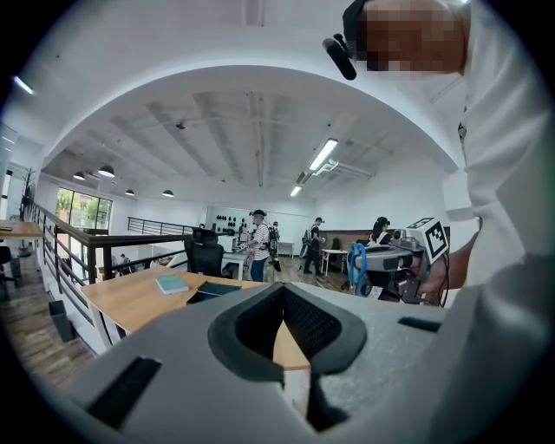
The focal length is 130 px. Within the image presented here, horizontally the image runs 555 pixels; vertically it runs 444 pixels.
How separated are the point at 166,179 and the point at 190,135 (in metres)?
3.903

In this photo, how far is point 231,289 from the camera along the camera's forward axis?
0.741 meters

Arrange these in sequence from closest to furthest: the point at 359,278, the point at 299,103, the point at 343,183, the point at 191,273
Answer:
1. the point at 359,278
2. the point at 191,273
3. the point at 299,103
4. the point at 343,183

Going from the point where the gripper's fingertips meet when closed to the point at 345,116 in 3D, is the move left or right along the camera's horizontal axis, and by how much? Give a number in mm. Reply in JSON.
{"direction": "right", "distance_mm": 1181}

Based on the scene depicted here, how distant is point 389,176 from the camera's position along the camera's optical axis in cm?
235.4

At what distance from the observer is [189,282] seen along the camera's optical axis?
0.823 metres

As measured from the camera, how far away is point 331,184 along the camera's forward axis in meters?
4.961

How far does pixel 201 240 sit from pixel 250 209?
185.92 inches

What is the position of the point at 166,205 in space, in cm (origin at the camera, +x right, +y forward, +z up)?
(-562.9, 531.1, 74.0)

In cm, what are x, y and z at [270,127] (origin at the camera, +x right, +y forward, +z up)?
(-18.9, 264.4, 211.7)

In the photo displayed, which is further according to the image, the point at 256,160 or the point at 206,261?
the point at 256,160

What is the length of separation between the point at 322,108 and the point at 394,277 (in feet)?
9.316

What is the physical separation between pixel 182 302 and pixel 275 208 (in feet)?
18.346

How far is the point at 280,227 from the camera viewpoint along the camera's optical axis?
602.3 cm

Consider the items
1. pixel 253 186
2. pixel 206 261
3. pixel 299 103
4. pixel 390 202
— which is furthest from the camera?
pixel 253 186

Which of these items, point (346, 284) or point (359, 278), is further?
point (346, 284)

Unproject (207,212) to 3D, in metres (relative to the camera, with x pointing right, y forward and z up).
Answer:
(-3.294, 5.592, 0.325)

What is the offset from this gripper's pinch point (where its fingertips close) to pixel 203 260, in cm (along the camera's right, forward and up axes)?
(-87.4, 122.9, -41.2)

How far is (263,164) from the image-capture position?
164.58 inches

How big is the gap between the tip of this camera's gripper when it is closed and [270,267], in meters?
4.505

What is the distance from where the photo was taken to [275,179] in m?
5.782

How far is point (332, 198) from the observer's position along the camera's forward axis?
511.7cm

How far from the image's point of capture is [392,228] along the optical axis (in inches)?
89.39

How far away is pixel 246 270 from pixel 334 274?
9.140ft

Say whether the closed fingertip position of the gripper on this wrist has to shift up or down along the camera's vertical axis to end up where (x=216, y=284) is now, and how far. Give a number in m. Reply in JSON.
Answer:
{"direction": "down", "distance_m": 0.367}

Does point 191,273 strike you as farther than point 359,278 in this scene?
Yes

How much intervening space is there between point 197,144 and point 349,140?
170.82 inches
